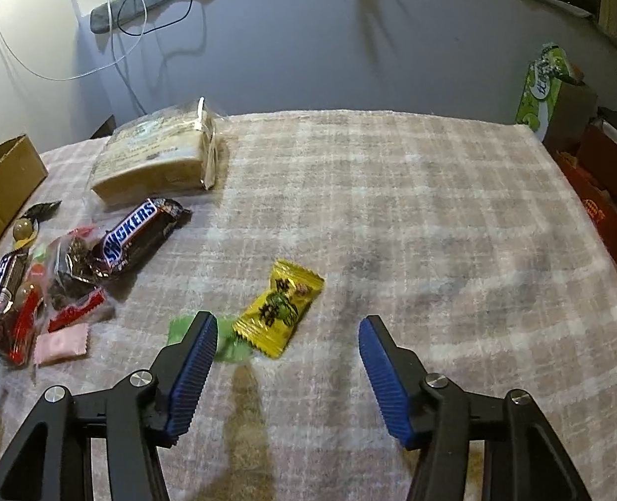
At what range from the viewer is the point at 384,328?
105 mm

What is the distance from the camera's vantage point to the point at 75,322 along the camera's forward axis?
0.494ft

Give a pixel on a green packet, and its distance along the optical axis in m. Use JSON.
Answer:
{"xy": [228, 341], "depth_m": 0.143}

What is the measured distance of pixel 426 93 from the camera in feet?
2.067

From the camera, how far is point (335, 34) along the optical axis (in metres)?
0.540

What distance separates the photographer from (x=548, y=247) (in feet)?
0.541

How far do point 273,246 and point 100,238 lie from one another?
0.128 meters

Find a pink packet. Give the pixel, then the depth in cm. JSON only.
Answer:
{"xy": [61, 348], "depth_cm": 13.2}

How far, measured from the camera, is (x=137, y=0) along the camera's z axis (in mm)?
435

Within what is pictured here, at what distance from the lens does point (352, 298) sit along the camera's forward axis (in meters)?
0.156

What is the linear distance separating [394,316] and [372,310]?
0.012 m

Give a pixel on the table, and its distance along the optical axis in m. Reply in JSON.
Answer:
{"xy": [432, 227], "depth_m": 0.183}

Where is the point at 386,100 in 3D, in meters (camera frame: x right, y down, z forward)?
(0.194, -0.358, 0.659)

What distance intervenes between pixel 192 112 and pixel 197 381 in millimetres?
222

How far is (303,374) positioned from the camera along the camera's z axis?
132mm

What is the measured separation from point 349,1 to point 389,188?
54.5 centimetres

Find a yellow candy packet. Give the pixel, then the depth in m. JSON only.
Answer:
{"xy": [278, 308], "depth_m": 0.149}

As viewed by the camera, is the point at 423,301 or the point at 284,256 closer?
the point at 423,301

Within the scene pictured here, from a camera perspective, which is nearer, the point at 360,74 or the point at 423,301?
the point at 423,301

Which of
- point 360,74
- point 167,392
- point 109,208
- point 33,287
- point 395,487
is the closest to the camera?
point 167,392

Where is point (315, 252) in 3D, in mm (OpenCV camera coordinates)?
(4, 1, 177)

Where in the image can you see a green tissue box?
(541, 93)

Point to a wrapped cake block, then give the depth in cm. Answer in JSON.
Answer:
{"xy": [159, 160], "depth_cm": 20.0}
